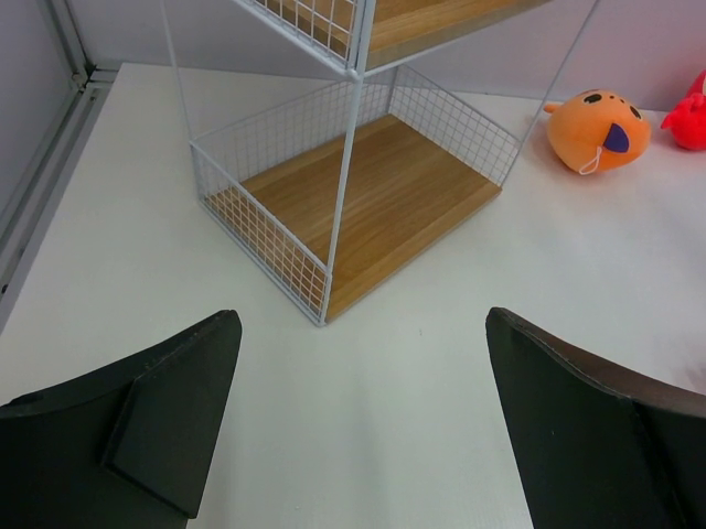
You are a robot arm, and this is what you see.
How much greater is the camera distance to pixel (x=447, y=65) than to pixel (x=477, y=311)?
0.245 m

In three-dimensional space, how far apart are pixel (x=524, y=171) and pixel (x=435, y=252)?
0.215 m

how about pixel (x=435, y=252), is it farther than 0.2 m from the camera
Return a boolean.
true

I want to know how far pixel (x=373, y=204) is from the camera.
0.479 m

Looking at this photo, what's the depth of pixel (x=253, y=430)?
0.328 m

